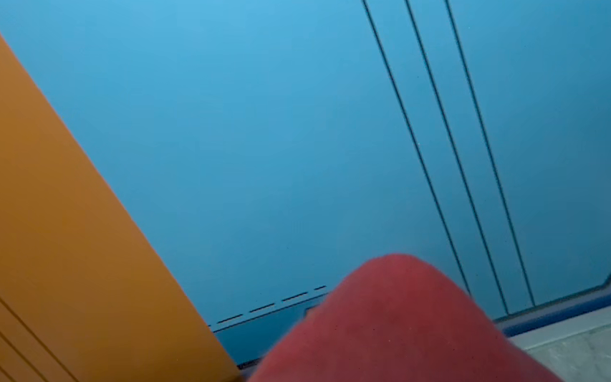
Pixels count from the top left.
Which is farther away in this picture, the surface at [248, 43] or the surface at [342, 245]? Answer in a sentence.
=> The surface at [342, 245] lies farther out.
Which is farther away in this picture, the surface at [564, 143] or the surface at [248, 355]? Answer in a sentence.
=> The surface at [248, 355] lies farther out.
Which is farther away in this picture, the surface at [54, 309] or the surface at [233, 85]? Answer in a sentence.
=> The surface at [54, 309] lies farther out.
